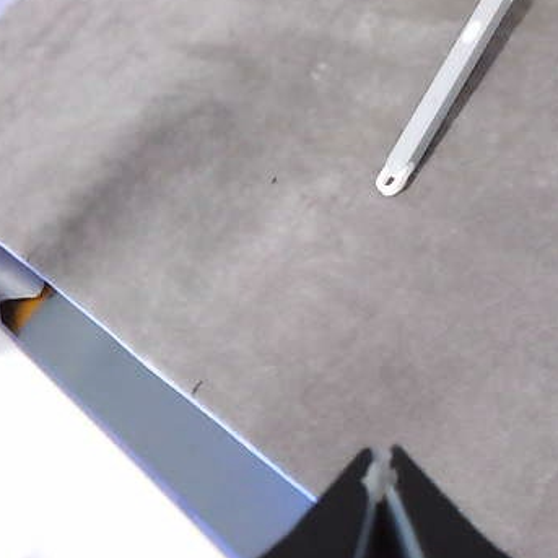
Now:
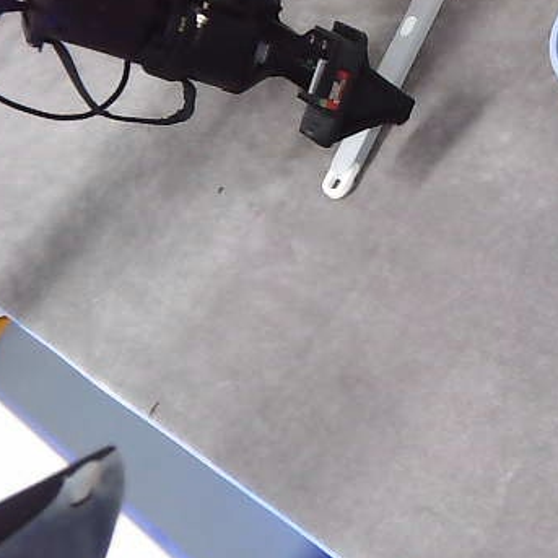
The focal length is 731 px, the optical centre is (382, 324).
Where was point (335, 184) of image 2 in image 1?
[389, 182]
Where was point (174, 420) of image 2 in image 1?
[216, 401]
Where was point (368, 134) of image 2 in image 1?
[424, 135]
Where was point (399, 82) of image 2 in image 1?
[458, 86]
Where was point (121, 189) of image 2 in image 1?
[176, 174]
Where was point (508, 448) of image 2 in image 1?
[548, 449]
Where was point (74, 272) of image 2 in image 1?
[125, 251]
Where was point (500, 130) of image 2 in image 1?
[557, 139]
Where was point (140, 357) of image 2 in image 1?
[186, 337]
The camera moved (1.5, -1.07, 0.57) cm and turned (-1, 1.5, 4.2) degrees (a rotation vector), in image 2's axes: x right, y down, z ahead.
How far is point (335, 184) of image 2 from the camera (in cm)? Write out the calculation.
Same point in image 1: (389, 182)
Lens distortion: small
Without the rotation = (389, 182) rotated by (1, -1.5, -4.2) degrees = (359, 169)
Parallax in x = 359 − 335 = 24 px
Pixels from centre = 359 − 382 = -23 px
Depth = (focal length × move right − pixels from centre × move ahead) ÷ parallax = (731 × 1.5 − (-23) × 0.57) ÷ 24 = (1096.5 − (-13.11)) ÷ 24 = 1109.61 ÷ 24 = 46.2 cm
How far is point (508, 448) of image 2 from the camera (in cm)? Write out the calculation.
Same point in image 1: (548, 449)
Lens distortion: small
Without the rotation = (548, 449) rotated by (1, -1.5, -4.2) degrees = (536, 424)
Parallax in x = 536 − 508 = 28 px
Pixels from centre = 536 − 382 = 154 px
Depth = (focal length × move right − pixels from centre × move ahead) ÷ parallax = (731 × 1.5 − 154 × 0.57) ÷ 28 = (1096.5 − 87.78) ÷ 28 = 1008.72 ÷ 28 = 36.0 cm
